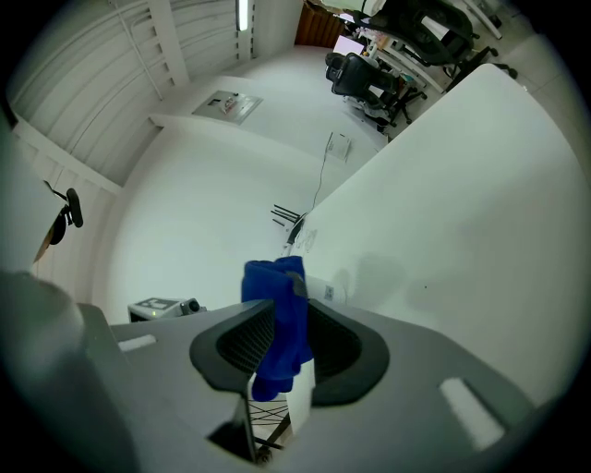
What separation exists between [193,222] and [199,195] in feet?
0.777

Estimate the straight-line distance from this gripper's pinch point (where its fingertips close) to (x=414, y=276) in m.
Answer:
0.136

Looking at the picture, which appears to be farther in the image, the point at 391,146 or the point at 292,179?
the point at 292,179

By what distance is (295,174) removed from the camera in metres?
1.236

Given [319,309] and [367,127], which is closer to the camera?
[319,309]

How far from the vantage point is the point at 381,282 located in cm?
15.9

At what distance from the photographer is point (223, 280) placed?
995 millimetres

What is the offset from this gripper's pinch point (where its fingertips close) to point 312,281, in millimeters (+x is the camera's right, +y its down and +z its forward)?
(39, 23, 109)

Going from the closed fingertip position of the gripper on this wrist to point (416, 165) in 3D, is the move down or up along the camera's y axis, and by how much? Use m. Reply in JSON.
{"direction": "up", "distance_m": 0.153}

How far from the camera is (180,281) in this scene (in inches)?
36.36

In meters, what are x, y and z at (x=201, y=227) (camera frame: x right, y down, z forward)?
(-0.730, -0.046, 1.021)

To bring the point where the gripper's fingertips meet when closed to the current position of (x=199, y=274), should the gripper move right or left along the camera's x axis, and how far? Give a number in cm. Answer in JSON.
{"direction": "left", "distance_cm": 71.7}

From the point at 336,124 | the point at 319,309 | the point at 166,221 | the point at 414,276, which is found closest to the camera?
the point at 319,309

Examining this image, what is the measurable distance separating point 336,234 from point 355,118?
5.590ft

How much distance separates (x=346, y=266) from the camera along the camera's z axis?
0.254 metres

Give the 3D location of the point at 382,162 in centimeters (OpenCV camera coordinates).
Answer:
(19.2, -15.1, 24.9)

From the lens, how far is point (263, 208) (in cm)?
113.9

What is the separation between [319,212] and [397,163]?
1.345ft

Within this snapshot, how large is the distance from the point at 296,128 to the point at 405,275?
1360 millimetres

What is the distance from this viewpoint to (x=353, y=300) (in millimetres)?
195

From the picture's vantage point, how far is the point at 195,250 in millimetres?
984

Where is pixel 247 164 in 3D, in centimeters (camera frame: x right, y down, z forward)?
(-40.0, -62.0, 116.7)

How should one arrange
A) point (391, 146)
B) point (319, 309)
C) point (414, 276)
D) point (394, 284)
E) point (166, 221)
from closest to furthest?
point (319, 309)
point (414, 276)
point (394, 284)
point (391, 146)
point (166, 221)

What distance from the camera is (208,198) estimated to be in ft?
3.487

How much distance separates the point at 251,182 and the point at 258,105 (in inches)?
31.09

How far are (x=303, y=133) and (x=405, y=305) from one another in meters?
1.354
